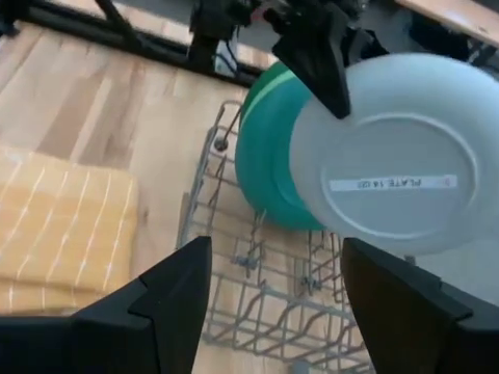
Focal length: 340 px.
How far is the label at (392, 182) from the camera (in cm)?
26.8
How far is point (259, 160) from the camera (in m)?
0.448
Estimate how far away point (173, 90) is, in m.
0.686
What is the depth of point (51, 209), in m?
0.443
